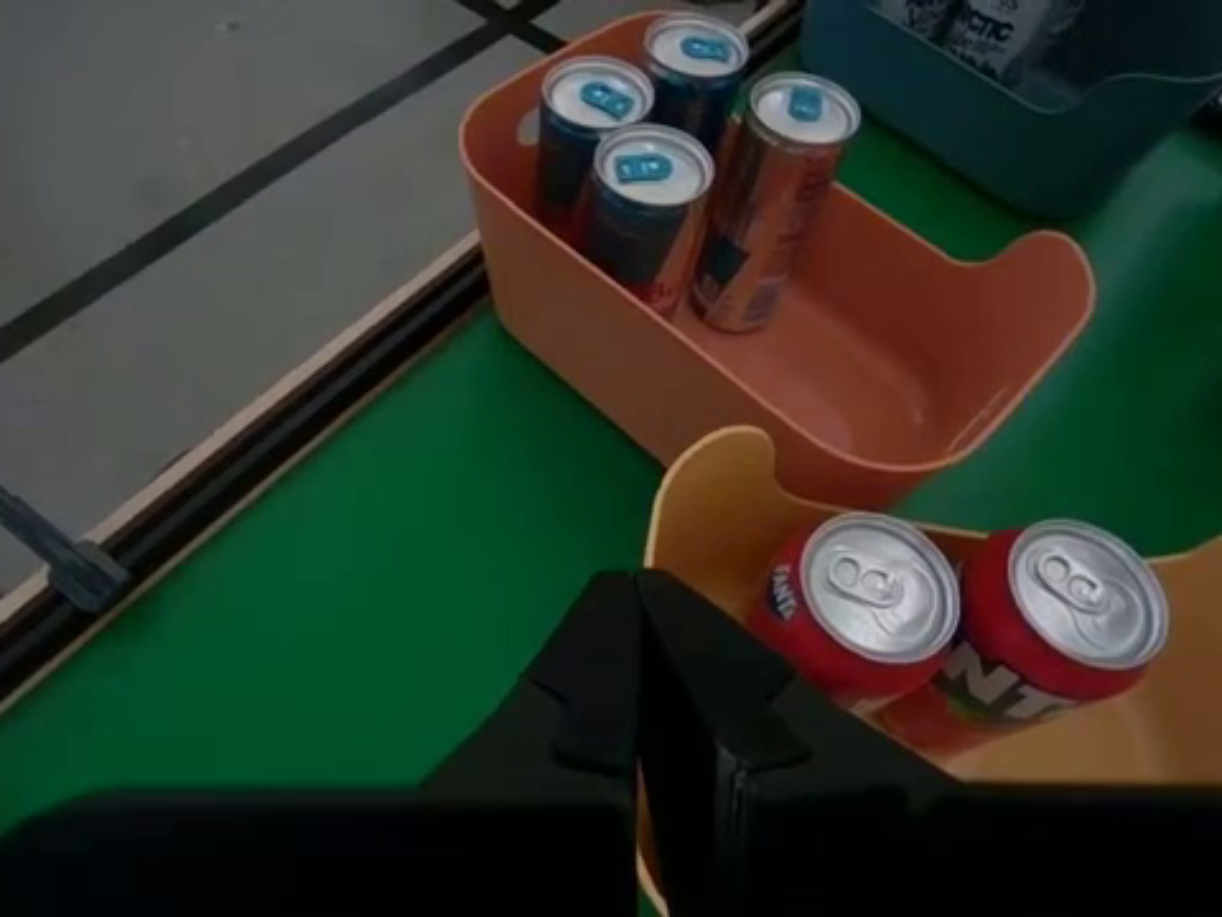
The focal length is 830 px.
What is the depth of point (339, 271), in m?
1.612
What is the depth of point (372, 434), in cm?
44.4
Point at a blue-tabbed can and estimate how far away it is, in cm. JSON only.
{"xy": [696, 47], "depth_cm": 40.7}
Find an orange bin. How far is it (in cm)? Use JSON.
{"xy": [915, 340], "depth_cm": 46.1}
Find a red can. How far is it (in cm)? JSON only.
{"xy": [854, 615], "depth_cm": 26.7}
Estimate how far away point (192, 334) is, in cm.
150.6
